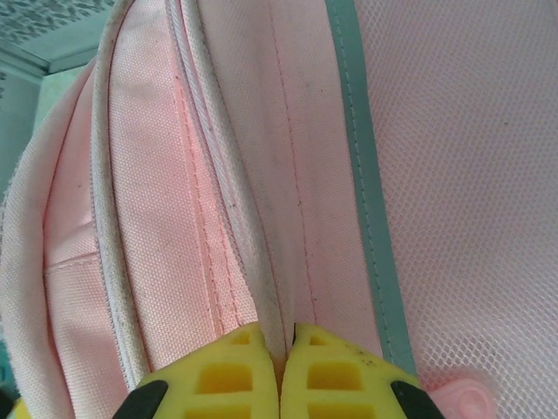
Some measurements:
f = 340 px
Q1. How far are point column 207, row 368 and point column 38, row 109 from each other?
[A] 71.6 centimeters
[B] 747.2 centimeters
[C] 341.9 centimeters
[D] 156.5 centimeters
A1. [A]

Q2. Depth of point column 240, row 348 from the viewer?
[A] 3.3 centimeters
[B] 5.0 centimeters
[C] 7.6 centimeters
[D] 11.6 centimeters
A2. [C]

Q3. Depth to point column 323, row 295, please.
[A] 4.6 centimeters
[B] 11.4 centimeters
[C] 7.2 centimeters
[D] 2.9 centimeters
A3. [B]

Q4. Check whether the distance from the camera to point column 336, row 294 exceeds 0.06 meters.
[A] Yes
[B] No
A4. [A]

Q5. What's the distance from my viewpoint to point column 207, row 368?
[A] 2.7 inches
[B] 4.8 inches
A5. [A]

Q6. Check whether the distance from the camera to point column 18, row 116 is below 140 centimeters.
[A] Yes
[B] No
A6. [A]

